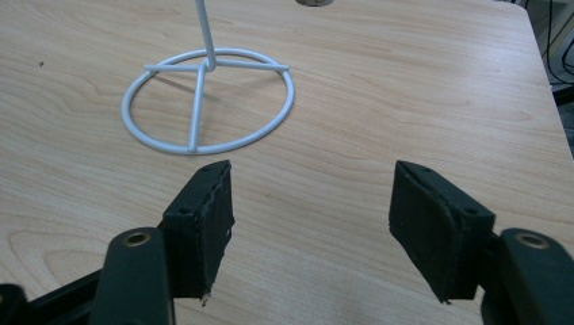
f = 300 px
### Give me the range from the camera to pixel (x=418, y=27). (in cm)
32.0

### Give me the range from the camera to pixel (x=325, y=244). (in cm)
15.4

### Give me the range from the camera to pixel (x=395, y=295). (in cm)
13.6

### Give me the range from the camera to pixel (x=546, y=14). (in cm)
111.6

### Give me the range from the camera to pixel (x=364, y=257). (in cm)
14.8

